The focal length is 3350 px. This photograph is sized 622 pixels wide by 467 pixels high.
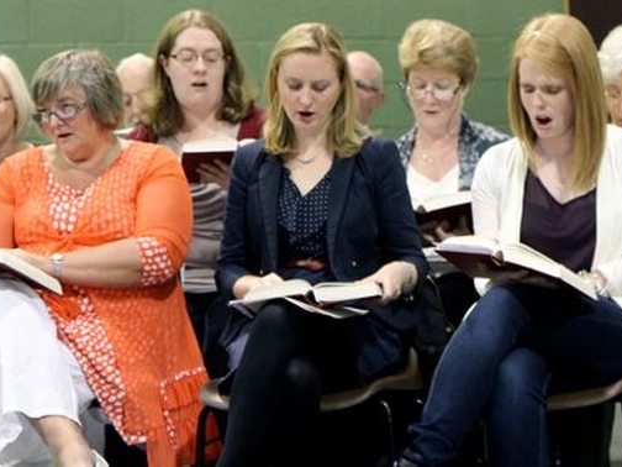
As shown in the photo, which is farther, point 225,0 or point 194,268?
point 225,0

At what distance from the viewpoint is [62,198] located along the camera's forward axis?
310 inches

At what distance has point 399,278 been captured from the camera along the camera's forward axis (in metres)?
7.59

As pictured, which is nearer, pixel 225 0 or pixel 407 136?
pixel 407 136

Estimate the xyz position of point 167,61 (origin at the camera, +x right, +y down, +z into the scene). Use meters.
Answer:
(-0.39, -0.47, 9.07)

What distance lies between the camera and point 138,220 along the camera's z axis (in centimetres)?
784

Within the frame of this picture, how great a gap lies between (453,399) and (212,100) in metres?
2.11

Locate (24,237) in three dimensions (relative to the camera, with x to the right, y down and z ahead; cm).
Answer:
(-67, 1, 789)

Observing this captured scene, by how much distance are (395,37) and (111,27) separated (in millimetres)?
1029

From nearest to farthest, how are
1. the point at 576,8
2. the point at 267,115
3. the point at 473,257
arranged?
the point at 473,257 → the point at 267,115 → the point at 576,8

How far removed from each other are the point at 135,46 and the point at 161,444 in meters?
4.61

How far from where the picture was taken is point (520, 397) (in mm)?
7100

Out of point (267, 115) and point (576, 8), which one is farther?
point (576, 8)

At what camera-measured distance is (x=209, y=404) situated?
7.56 metres

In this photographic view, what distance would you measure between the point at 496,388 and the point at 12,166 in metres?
1.48

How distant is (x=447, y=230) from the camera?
27.4 feet

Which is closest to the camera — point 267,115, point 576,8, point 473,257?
point 473,257

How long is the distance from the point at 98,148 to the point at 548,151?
3.52ft

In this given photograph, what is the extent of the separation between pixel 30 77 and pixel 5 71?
114 inches

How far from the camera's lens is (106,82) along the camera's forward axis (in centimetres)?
793

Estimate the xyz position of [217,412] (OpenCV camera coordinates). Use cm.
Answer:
(-22, 42, 796)

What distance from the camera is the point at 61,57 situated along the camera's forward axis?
7.94 m

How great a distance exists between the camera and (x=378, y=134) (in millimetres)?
9245
